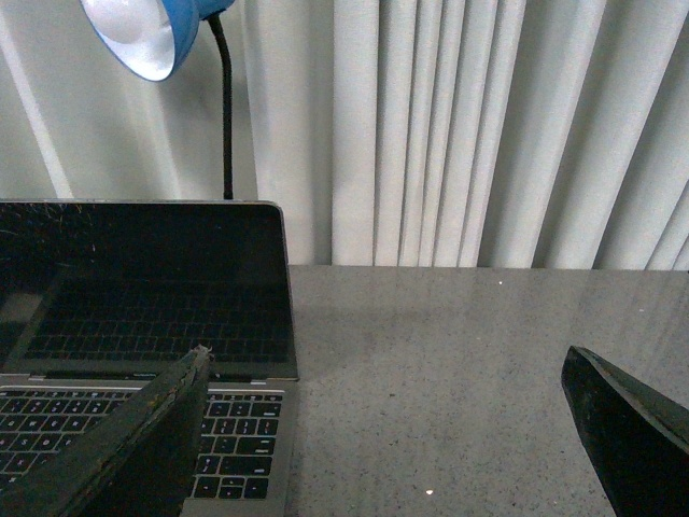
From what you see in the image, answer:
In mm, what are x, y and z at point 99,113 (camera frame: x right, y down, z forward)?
(-319, -196, 552)

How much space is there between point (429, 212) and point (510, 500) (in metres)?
0.356

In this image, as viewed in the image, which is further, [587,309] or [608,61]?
[587,309]

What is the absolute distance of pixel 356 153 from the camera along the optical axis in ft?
1.740

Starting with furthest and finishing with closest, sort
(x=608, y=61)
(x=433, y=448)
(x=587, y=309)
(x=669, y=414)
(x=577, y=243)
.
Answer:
(x=577, y=243)
(x=587, y=309)
(x=608, y=61)
(x=433, y=448)
(x=669, y=414)

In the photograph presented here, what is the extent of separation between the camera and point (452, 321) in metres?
0.522

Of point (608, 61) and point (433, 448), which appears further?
point (608, 61)

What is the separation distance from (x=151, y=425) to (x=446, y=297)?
0.518 m

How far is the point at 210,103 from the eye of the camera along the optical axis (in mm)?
529

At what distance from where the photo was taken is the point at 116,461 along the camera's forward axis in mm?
65

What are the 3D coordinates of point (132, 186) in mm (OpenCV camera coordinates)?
(-309, -112, 622)

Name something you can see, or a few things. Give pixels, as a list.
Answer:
- laptop (146,290)

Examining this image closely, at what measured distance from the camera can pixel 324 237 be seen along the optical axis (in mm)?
639

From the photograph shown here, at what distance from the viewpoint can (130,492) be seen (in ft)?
0.227

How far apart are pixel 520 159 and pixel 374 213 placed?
20.5 centimetres

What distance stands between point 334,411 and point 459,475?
122 millimetres

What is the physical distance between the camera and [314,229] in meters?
0.625

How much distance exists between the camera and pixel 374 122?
1.663 ft
